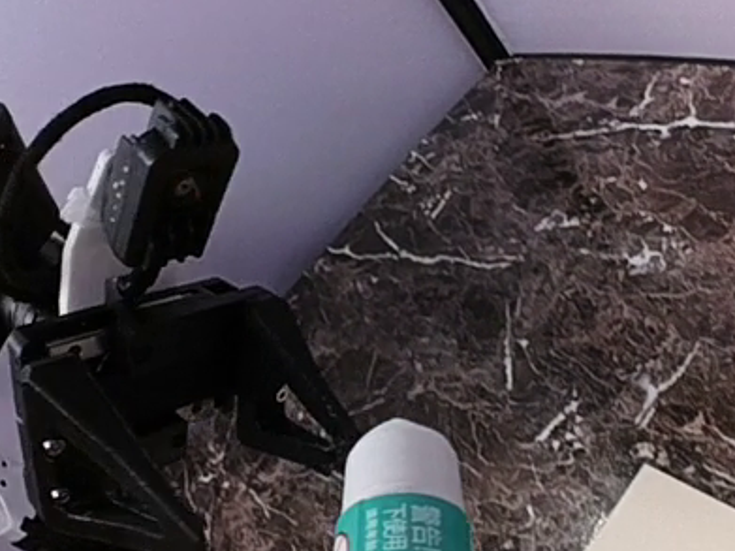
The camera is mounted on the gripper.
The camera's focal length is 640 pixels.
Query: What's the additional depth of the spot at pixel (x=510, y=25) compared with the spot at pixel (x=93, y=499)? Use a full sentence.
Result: The range offset of the spot at pixel (x=510, y=25) beyond the spot at pixel (x=93, y=499) is 607 mm.
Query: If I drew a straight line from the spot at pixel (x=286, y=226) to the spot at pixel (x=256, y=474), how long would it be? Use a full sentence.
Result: The estimated distance from the spot at pixel (x=256, y=474) to the spot at pixel (x=286, y=226) is 323 mm.
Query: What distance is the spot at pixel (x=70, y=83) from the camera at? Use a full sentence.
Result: Looking through the camera, the spot at pixel (x=70, y=83) is about 631 mm away.
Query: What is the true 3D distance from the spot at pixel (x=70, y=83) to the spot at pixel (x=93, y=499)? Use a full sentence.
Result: The Euclidean distance from the spot at pixel (x=70, y=83) to the spot at pixel (x=93, y=499) measures 565 mm.
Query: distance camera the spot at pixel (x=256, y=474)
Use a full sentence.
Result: From the lens, the spot at pixel (x=256, y=474) is about 582 mm away.
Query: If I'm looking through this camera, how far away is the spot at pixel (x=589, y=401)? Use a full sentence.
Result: Relative to the camera, the spot at pixel (x=589, y=401) sits at a depth of 414 mm.
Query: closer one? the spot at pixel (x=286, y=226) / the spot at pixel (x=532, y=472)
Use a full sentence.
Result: In this photo, of the spot at pixel (x=286, y=226) and the spot at pixel (x=532, y=472), the one closer to the camera is the spot at pixel (x=532, y=472).
